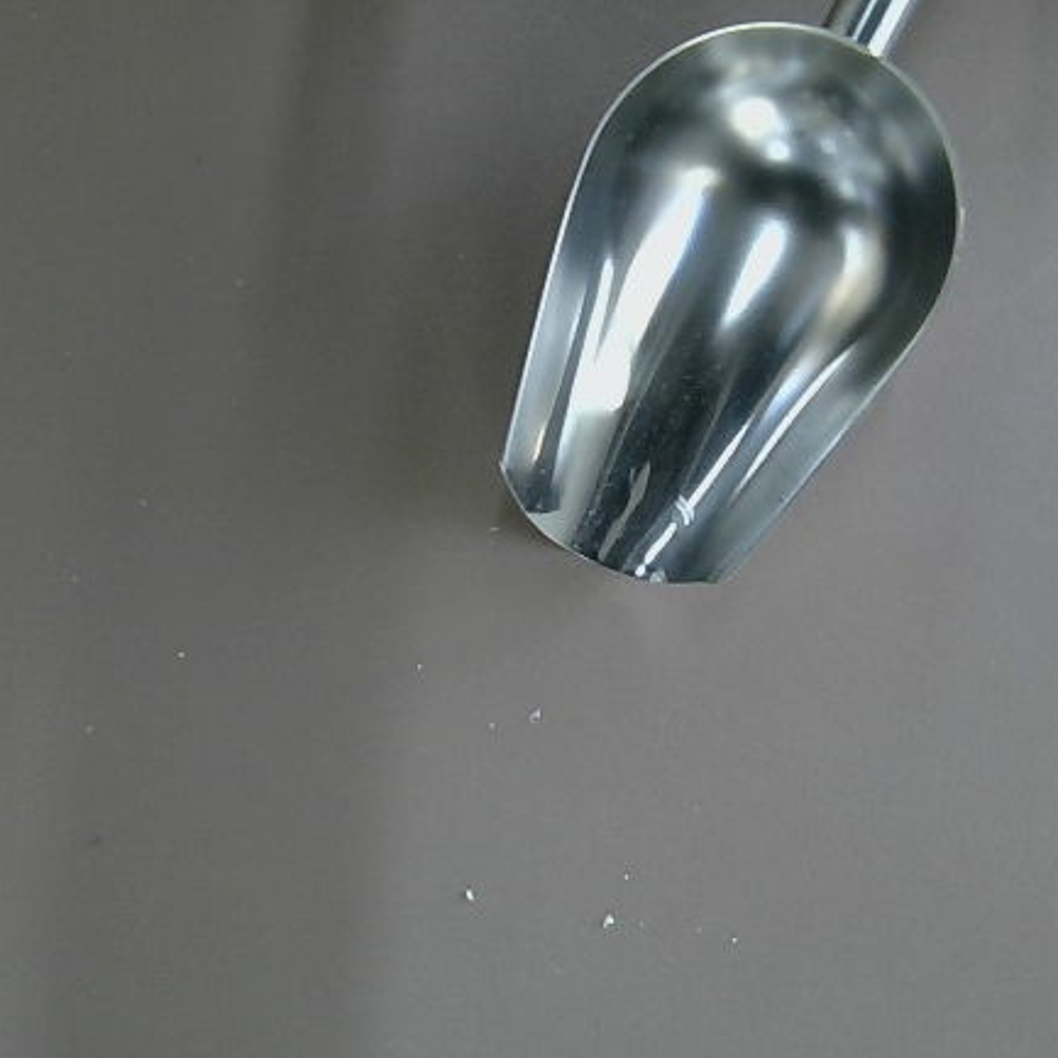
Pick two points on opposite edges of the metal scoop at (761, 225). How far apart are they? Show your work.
True span: about 14.5 cm
Opposite edges: (653, 579), (821, 30)
Span in pixels = sqrt((821 - 653)^2 + (579 - 30)^2) = 574 px
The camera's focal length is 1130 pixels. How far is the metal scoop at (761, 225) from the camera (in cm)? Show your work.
Distance = focal length * true span / span in pixels = 1130 * 14.5 / 574 = 28.5 cm
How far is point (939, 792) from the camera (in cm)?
33.0
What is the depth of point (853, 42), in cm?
27.3
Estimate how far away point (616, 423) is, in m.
0.304
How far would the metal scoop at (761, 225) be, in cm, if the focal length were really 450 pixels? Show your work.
Distance = focal length * true span / span in pixels = 450 * 14.5 / 574 = 11.4 cm
